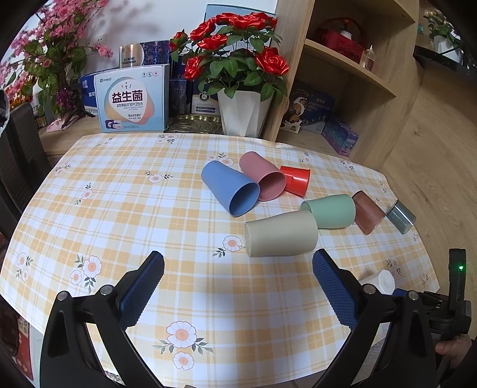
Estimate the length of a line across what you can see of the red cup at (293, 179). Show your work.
Actual size ≈ 5.8 cm
Edges: (291, 193), (295, 167)
Size in the image = √((295 − 291)² + (193 − 167)²) = 26 px
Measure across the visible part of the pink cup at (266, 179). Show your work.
Actual size ≈ 11.7 cm
Edges: (249, 151), (277, 196)
Size in the image = √((277 − 249)² + (196 − 151)²) = 53 px
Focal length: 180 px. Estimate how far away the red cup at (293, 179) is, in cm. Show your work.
Depth = focal length × actual size / size in the image = 180 × 5.8 / 26 = 40.2 cm
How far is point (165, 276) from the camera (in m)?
0.237
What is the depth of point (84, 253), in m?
0.220
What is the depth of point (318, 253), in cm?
10.2
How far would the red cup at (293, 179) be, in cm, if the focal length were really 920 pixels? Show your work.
Depth = focal length × actual size / size in the image = 920 × 5.8 / 26 = 205.2 cm
